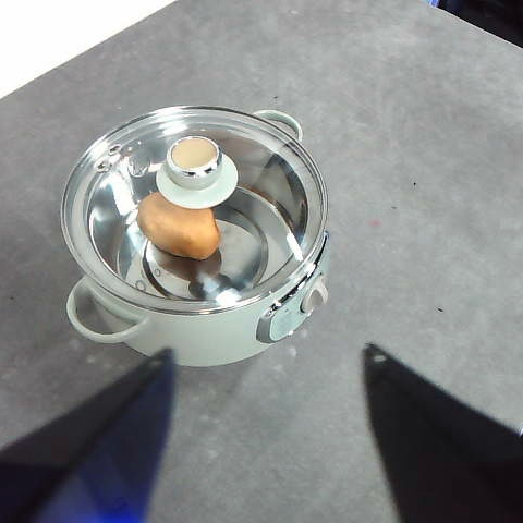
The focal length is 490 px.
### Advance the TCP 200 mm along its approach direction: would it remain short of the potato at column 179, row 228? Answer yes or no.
yes

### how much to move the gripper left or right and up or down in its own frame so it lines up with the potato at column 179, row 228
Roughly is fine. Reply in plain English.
Aligning the claw with the potato at column 179, row 228 in the gripper's own frame takes 85 mm to the left and 63 mm down.

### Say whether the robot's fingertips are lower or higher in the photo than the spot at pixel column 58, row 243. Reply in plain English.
In the photo, the robot's fingertips appear lower than the spot at pixel column 58, row 243.

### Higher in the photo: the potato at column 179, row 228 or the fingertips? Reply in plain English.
The potato at column 179, row 228 is higher in the photo.

